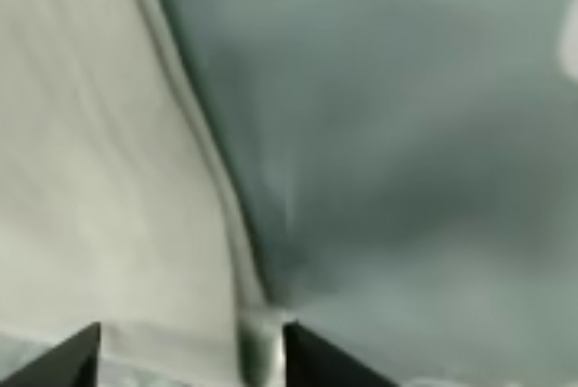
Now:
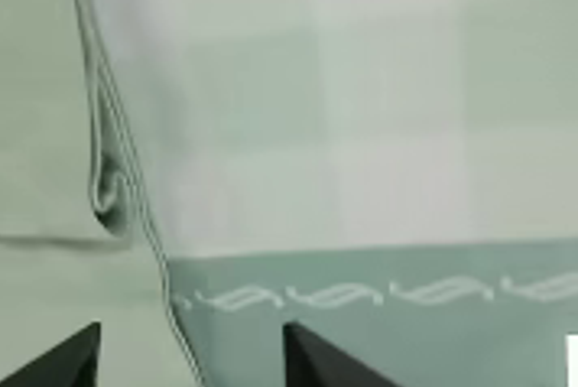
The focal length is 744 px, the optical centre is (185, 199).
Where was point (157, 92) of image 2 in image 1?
out of view
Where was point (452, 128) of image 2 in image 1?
out of view
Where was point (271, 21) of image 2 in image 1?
out of view
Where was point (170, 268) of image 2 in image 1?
out of view
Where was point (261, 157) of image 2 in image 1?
out of view
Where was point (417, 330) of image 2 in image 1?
out of view
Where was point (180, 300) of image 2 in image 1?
out of view
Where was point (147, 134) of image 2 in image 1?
out of view
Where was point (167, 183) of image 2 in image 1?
out of view
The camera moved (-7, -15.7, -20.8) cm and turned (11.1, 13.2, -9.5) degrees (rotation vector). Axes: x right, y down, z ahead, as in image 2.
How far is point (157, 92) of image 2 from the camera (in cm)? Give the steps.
Match in image 1: out of view, so can't triangulate
Depth ≈ 28.7 cm
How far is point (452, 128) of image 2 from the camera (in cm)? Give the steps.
Match in image 1: out of view, so can't triangulate
Depth ≈ 26.2 cm
